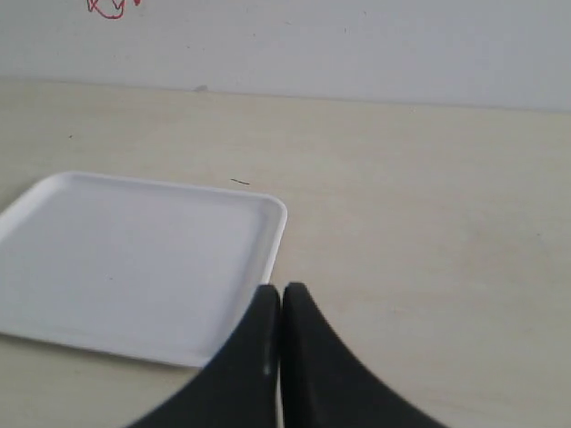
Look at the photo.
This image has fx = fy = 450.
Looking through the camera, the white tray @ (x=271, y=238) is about 0.406 m away.
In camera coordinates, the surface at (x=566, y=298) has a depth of 0.355 m.
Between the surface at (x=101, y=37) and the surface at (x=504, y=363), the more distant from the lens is the surface at (x=101, y=37).
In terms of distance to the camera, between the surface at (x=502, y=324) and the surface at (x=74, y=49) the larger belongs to the surface at (x=74, y=49).
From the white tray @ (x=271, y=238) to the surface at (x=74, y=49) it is 0.486 m.
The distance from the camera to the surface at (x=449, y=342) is 0.322 m.
